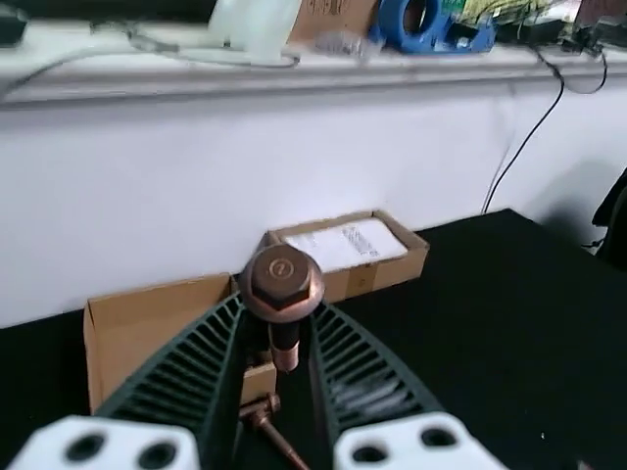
Input: From the spot at column 238, row 444, how far is the spot at column 571, row 297? Report lengths in centimeters. Number only.
Output: 46.6
Input: the spot at column 571, row 297 further than 100 centimeters from cam
Return a boolean.
Output: false
Input: Tell me how far into the scene the spot at column 323, row 396 sits, measured from the camera. Report lengths in centimeters. Number only.
Output: 8.9
Input: Roughly how far is the spot at column 374, row 248 from the spot at column 547, row 334 in the actual scene? Report lengths in centimeters. Number only.
Output: 22.6
Input: how far is it the spot at column 323, row 396 to the spot at column 248, row 220
Report lengths in centimeters. Number only.
Output: 47.4
